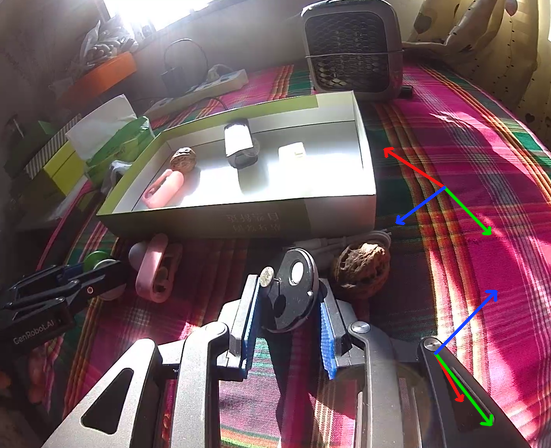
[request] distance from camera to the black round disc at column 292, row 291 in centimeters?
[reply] 10.5 cm
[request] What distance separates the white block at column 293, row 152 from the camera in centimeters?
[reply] 17.1 cm
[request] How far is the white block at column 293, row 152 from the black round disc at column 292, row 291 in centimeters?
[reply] 10.6 cm
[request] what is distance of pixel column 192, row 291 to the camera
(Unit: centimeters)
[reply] 15.0 cm
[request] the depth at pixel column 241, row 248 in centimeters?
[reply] 16.2 cm
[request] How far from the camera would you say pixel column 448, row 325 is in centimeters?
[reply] 9.1 cm
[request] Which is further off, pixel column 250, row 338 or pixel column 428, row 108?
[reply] pixel column 428, row 108
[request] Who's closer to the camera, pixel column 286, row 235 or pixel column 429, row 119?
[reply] pixel column 286, row 235
